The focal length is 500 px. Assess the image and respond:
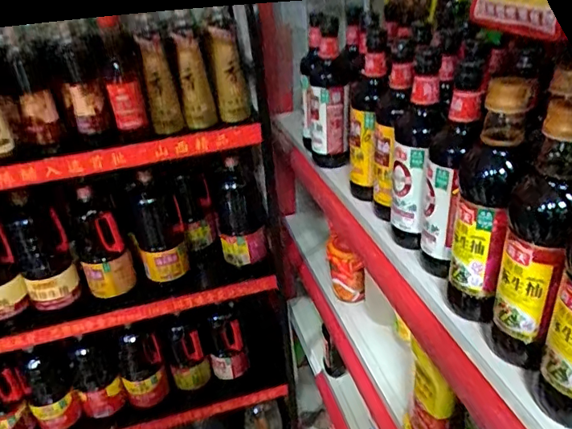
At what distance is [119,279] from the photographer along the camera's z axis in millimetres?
1172

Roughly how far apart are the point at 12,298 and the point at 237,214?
555mm

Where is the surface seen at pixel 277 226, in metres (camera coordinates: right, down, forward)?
(-0.022, 0.033, 1.322)

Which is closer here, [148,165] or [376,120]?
[376,120]

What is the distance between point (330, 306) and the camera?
4.078ft

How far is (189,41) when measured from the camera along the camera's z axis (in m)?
0.968

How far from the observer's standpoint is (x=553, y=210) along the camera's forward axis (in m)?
0.435

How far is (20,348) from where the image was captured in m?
1.172

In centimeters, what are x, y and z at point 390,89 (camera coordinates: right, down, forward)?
(15.0, -18.0, 71.7)

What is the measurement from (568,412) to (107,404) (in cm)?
120.9

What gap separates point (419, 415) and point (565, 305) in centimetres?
40.2

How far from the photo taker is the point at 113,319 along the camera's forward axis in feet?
3.738

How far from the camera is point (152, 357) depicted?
4.300 ft

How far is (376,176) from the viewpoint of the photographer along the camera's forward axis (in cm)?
78.5

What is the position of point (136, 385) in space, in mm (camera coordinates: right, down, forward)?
(-401, 459, 1339)

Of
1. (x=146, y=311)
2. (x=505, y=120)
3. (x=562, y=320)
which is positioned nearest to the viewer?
(x=562, y=320)

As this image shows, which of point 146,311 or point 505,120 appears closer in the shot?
point 505,120

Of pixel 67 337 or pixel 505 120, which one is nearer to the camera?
pixel 505 120

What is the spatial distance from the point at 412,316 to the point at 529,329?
0.261 m

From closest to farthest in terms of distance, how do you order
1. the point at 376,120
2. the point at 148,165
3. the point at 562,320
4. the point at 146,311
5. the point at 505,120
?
the point at 562,320 < the point at 505,120 < the point at 376,120 < the point at 148,165 < the point at 146,311

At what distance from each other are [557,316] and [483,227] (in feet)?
0.396

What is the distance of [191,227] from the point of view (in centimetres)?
124.9

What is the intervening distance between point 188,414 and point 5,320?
533 millimetres
